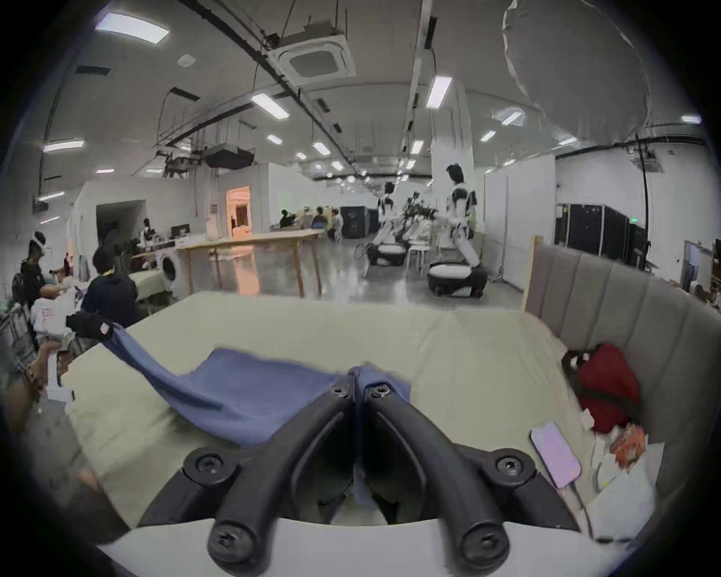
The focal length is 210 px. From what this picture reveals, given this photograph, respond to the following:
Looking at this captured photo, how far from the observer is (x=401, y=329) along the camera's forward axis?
2.567 feet

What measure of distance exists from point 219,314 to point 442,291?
2.183 meters

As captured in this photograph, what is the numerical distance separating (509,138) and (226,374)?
10.117m

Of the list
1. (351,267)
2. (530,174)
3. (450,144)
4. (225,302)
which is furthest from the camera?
(450,144)

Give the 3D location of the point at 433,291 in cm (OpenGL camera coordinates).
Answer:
(86.5, -3.7, -243.3)

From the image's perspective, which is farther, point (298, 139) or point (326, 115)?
point (298, 139)

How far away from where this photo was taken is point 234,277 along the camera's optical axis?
352.7cm

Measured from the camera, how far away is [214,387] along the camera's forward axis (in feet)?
1.433

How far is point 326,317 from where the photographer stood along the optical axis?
88.7cm

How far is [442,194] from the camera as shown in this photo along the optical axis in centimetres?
505.2

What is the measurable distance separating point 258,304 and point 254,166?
722.4 centimetres

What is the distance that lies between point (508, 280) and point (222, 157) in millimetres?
7812

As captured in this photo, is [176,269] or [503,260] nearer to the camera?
[176,269]

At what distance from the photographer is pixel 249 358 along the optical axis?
1.870 ft

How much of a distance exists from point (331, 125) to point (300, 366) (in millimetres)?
9355

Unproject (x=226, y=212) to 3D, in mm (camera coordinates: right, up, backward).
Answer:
(-4945, 2823, -6532)

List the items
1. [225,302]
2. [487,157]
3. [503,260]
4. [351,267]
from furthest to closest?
[487,157] > [351,267] > [503,260] > [225,302]

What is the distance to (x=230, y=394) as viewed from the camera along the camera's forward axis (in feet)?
1.387

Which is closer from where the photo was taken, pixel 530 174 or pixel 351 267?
pixel 530 174

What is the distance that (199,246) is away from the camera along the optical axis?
6.176 ft

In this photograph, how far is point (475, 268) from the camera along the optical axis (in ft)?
7.201

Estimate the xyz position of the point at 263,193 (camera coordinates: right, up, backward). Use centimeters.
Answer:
(-323.7, 317.2, -619.7)

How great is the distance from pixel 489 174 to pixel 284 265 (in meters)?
4.438
